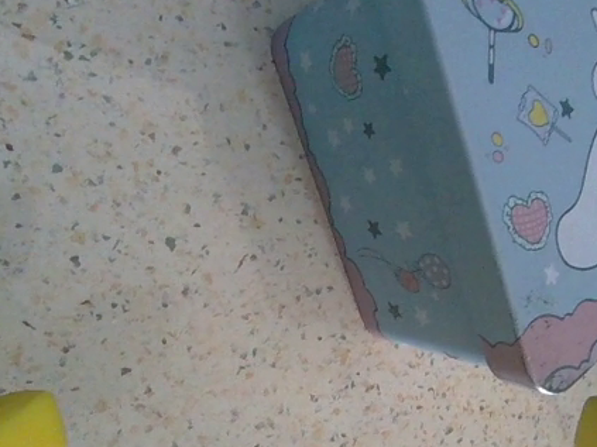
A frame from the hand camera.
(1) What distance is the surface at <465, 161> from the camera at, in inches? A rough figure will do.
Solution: 5 in, roughly.
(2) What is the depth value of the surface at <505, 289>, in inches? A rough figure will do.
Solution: Maybe 5 in.
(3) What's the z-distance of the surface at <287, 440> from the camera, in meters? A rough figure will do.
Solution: 0.19 m or so.
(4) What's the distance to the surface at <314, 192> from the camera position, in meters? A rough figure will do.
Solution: Approximately 0.20 m.
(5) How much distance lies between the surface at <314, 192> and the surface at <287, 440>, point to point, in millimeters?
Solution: Best guess: 87 mm.
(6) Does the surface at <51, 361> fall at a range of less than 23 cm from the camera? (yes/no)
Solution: yes
